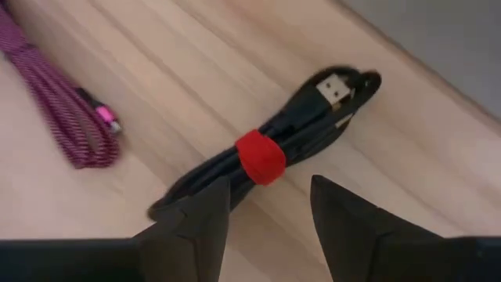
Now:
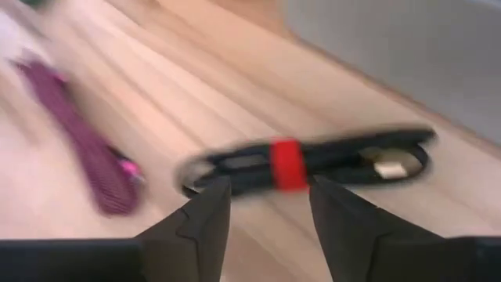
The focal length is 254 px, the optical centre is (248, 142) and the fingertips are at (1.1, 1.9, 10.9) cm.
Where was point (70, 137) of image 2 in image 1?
[22, 72]
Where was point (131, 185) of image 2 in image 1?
[108, 134]
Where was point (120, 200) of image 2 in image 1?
[96, 151]
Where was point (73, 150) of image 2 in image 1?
[30, 88]
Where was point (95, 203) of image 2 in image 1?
[64, 153]
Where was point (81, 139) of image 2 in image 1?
[39, 77]
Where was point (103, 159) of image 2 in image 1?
[75, 105]
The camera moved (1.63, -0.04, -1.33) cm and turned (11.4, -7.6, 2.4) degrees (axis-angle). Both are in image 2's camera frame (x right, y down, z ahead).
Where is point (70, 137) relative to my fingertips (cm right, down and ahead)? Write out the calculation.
Match in image 1: (22, 72)
Lens distortion: small
Corrected for the turn = (22, 72) rotated by (-11.4, 7.6, -2.4) degrees = (80, 136)
Disparity in x = 80 - 70 = 10 px
Pixels from centre = 80 - 248 = -168 px
Depth = (focal length * move right - pixels from centre * move ahead) / disparity = (254 * 1.63 - (-168) * (-1.33)) / 10 = (414.02 - 223.44) / 10 = 190.58 / 10 = 19.1 cm
Right of the camera: about -13.6 cm
Down from the camera: about -0.4 cm
Offset = (right, down, depth) - fingertips = (-13.6, -0.4, 19.1) - (1.1, 1.9, 10.9) = (-14.7, -2.3, 8.2) cm
Would the fingertips close on that exact spot? no
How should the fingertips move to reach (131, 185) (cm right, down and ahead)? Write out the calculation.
Match in image 1: (108, 134)
Lens distortion: small
Corrected for the turn = (108, 134) rotated by (-11.4, 7.6, -2.4) degrees = (148, 189)
Disparity in x = 148 - 131 = 17 px
Pixels from centre = 148 - 248 = -100 px
Depth = (focal length * move right - pixels from centre * move ahead) / disparity = (254 * 1.63 - (-100) * (-1.33)) / 17 = (414.02 - 133) / 17 = 281.02 / 17 = 16.5 cm
Right of the camera = (x - centre x) * depth / focal length = (131 - 248) * 16.5 / 254 = -7.6 cm
Down from the camera = (y - centre y) * depth / focal length = (185 - 142) * 16.5 / 254 = 2.8 cm
Offset = (right, down, depth) - fingertips = (-7.6, 2.8, 16.5) - (1.1, 1.9, 10.9) = (-8.7, 0.9, 5.6) cm
Would the fingertips close on that exact spot? no
